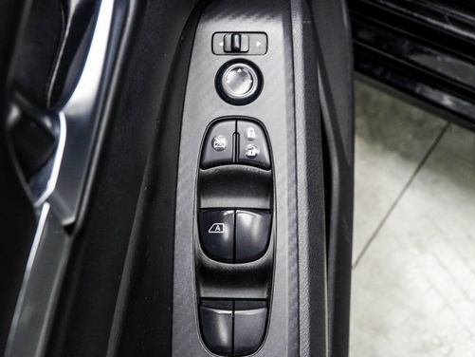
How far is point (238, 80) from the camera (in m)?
0.406
